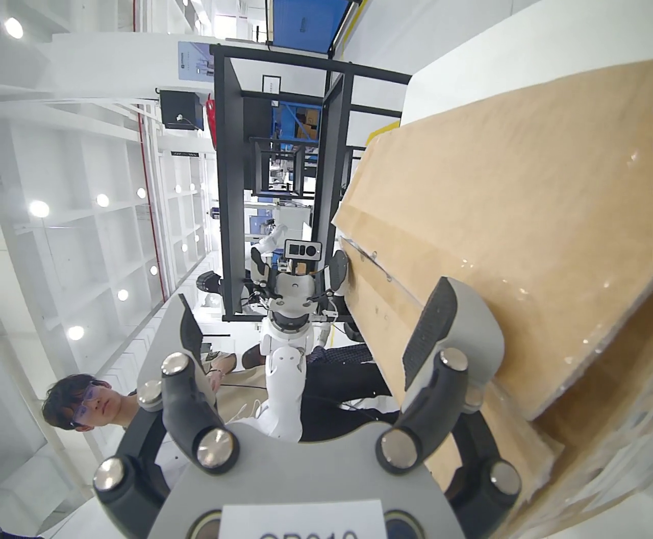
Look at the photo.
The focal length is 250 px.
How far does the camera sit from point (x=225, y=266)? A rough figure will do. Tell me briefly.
Looking through the camera, point (x=225, y=266) is about 79 cm away.
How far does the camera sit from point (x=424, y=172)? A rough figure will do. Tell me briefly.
Looking through the camera, point (x=424, y=172) is about 19 cm away.
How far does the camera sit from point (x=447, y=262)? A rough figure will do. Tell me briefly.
Looking through the camera, point (x=447, y=262) is about 14 cm away.
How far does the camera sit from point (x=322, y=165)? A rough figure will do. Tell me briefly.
Looking through the camera, point (x=322, y=165) is about 99 cm away.
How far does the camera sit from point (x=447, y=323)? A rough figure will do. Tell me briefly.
Looking through the camera, point (x=447, y=323) is about 8 cm away.
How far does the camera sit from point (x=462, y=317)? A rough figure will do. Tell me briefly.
Looking through the camera, point (x=462, y=317) is about 8 cm away.
